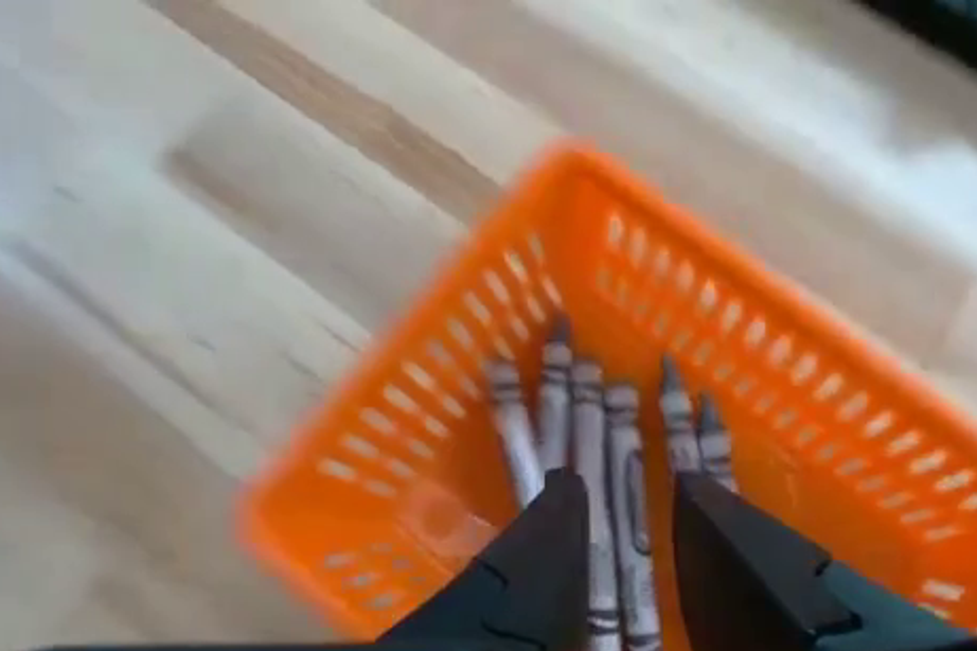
* **the orange basket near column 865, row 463 fingertip range:** 9.2cm
* **jaw tip to the grey crayon near column 588, row 378 distance:** 8.7cm
